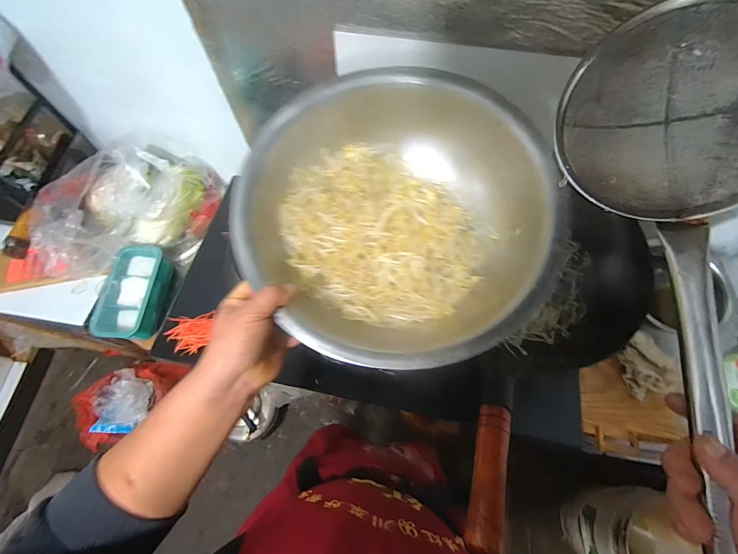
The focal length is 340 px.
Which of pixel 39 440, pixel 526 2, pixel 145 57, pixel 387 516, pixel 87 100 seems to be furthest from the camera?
pixel 39 440

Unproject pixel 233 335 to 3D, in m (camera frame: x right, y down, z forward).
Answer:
(-0.120, 0.052, 0.300)

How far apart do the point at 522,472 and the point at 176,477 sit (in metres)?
1.325

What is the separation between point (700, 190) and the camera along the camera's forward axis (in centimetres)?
28.5

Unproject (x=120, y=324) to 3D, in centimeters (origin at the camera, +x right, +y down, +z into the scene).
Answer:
(-51.0, 9.7, 69.5)

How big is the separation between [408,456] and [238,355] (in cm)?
39.8

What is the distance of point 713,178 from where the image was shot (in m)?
0.283

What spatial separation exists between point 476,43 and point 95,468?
0.626 meters

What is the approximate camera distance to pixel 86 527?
26.9cm

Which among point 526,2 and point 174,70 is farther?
point 174,70

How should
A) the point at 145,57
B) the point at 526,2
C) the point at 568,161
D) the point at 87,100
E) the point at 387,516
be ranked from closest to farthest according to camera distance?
the point at 568,161, the point at 387,516, the point at 526,2, the point at 87,100, the point at 145,57

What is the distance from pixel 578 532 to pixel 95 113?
180.6 cm

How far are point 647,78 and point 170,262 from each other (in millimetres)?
847

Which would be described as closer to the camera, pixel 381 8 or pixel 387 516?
pixel 387 516

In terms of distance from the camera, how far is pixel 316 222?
16.76 inches

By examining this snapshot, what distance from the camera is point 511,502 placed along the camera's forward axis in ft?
4.080

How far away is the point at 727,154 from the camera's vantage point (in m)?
0.283

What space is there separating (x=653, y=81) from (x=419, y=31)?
27.9 cm

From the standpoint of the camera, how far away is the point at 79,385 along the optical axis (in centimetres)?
140.3

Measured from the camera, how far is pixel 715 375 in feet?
0.827

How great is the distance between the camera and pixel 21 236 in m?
0.634

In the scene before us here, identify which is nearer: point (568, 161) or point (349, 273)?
point (568, 161)

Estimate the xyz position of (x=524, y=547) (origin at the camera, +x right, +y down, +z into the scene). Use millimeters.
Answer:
(553, 964, 1207)
